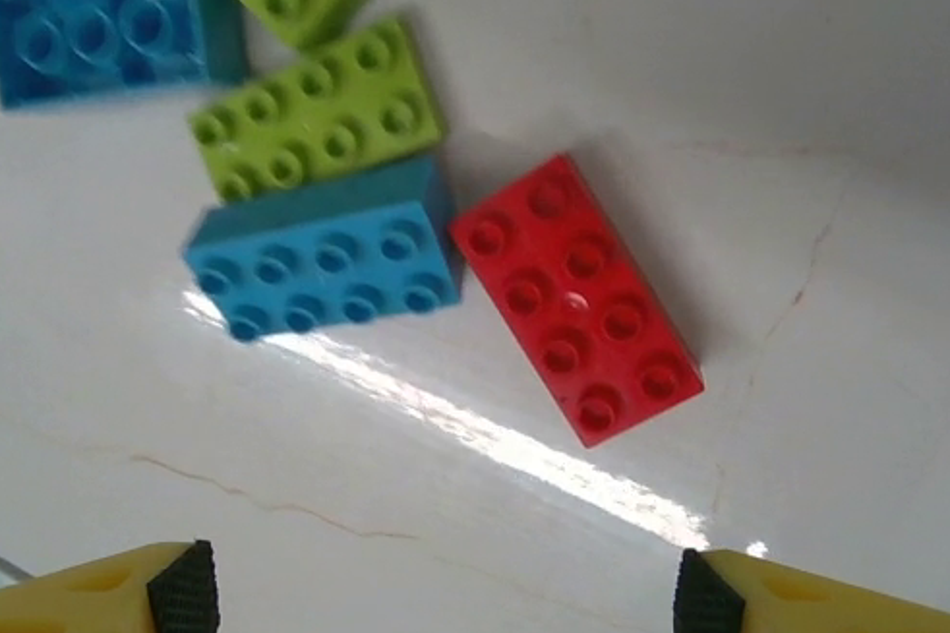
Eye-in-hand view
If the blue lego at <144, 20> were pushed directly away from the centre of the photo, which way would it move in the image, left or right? left
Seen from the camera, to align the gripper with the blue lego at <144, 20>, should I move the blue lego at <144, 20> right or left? right
